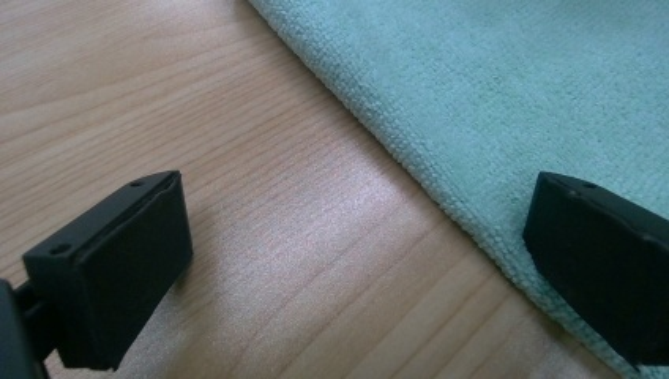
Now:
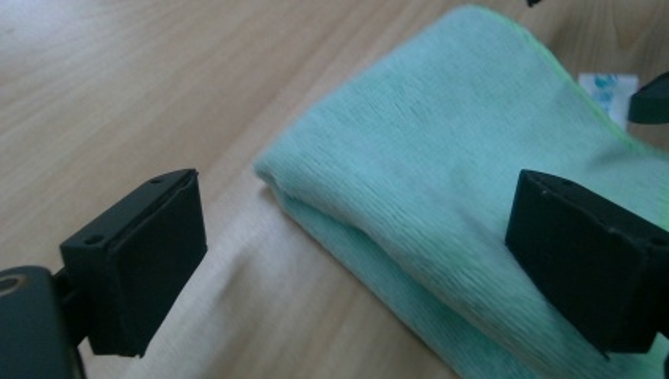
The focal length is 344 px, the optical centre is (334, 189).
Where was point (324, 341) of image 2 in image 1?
out of view
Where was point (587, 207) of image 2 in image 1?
on the gripper
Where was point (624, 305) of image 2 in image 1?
on the gripper
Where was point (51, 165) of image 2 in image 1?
[223, 138]
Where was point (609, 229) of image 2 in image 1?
on the gripper
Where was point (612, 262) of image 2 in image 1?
on the gripper
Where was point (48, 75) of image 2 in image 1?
[237, 30]
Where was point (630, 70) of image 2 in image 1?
out of view
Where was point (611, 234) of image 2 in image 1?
on the gripper
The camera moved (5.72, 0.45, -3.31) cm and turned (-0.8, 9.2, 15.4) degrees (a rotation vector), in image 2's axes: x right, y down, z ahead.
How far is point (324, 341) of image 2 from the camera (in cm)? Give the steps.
Same point in image 1: out of view, so can't triangulate
Depth by eye ≈ 11.7 cm
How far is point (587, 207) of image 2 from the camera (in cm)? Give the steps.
Same point in image 1: it moves with the camera, so can't triangulate
Depth by eye ≈ 7.1 cm
